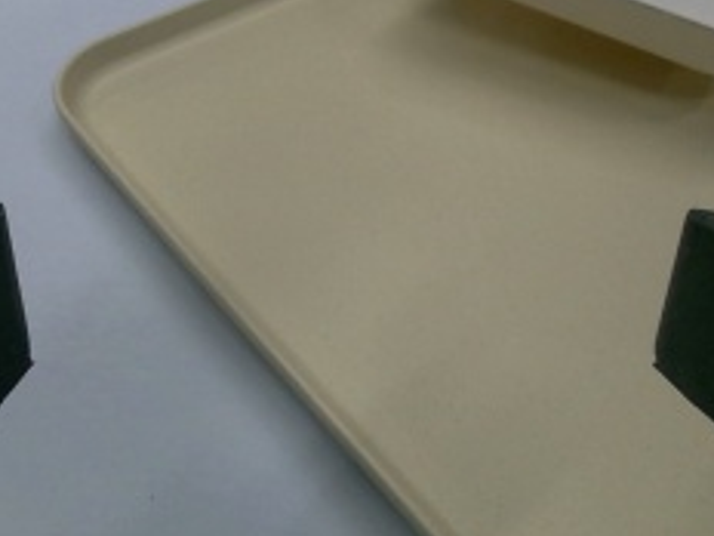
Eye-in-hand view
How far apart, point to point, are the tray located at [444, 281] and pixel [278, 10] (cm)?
15.3 centimetres
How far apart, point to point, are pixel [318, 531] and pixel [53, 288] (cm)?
10.7 centimetres
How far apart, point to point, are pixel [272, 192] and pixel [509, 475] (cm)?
11.5 centimetres
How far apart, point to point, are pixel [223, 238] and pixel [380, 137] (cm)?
7.3 centimetres
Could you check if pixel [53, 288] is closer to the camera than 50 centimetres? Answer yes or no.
yes
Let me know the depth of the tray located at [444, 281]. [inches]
8.2 inches
